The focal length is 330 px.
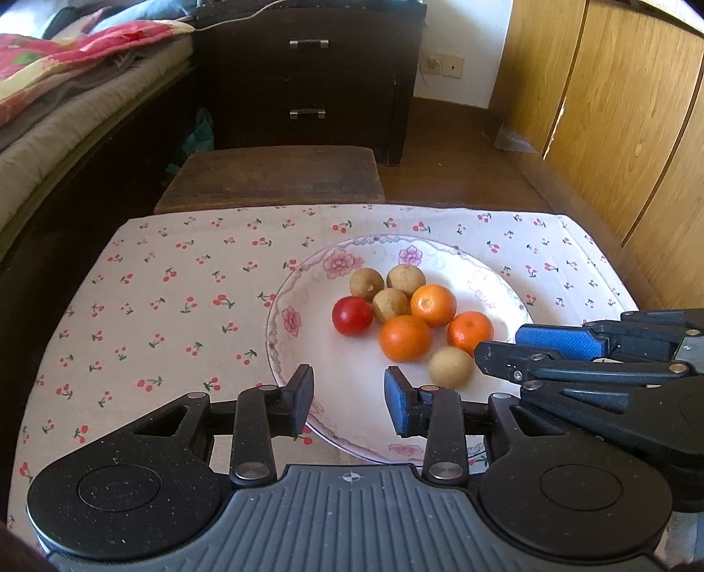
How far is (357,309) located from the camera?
220 mm

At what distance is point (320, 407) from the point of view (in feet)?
0.60

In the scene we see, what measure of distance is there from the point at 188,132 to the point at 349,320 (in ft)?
2.22

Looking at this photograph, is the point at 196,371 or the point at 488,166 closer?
the point at 196,371

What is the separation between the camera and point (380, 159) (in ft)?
2.95

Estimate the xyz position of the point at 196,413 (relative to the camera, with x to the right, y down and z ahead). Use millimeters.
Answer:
(-44, 32, 82)

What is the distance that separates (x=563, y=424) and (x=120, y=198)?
537 millimetres

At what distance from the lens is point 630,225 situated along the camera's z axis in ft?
1.83

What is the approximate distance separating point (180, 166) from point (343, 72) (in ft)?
1.49

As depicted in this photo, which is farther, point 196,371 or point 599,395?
point 196,371

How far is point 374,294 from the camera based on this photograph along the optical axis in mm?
239

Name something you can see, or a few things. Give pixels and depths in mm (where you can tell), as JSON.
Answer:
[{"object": "low wooden stool", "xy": [269, 176], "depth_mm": 381}, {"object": "bed", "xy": [66, 110]}, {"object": "red tomato", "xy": [352, 316], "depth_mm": 218}, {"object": "orange", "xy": [405, 338], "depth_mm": 206}, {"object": "flowered white plate", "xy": [282, 317], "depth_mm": 211}, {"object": "tan fruit", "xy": [451, 368], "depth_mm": 196}]

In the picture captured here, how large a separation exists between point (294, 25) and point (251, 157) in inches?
18.55

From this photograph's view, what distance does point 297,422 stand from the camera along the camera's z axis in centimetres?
10.4

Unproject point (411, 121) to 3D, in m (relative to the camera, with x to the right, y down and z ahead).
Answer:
(0.232, -0.687, 1.134)

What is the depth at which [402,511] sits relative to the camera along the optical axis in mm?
50

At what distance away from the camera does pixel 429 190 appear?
0.86m

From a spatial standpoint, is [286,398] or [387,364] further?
[387,364]
